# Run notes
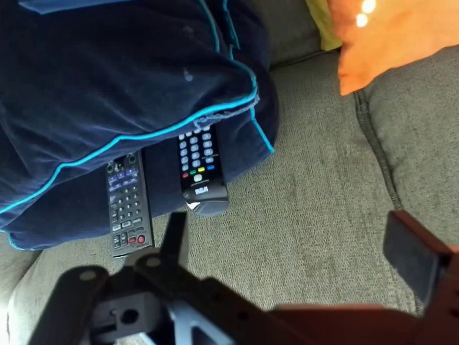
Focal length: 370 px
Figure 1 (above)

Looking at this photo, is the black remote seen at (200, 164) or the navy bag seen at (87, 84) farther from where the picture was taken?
the black remote
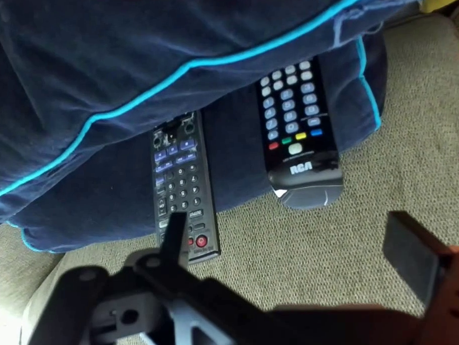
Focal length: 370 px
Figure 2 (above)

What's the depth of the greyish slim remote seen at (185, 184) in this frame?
roughly 275 millimeters
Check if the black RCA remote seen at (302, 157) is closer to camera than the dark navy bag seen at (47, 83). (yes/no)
no
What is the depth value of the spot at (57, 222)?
roughly 364 millimeters
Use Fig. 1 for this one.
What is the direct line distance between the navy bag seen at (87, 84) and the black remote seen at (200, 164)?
roughly 134 millimeters
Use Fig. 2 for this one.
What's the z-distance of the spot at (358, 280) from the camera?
roughly 348 millimeters
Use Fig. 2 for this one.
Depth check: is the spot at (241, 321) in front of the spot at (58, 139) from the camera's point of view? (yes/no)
yes
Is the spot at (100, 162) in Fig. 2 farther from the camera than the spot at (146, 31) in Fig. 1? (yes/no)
yes
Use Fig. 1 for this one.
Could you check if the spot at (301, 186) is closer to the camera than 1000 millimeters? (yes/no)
yes
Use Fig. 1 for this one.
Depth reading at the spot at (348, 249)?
roughly 468 millimeters
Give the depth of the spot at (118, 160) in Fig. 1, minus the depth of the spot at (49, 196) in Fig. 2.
60 millimeters
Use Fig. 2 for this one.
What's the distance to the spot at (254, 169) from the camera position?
roughly 329 millimeters
